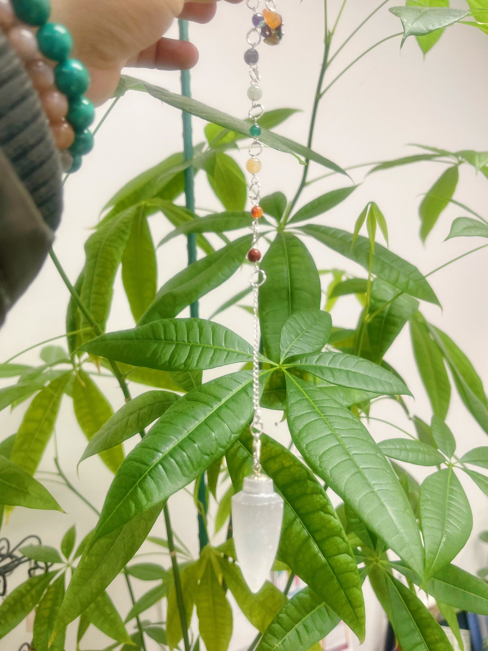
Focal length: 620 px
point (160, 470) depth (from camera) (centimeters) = 21.9
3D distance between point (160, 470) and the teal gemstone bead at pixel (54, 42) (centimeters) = 15.0
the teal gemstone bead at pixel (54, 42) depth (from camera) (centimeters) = 20.9
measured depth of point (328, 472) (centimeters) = 22.1
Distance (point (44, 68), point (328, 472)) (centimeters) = 17.1
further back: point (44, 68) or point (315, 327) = point (315, 327)
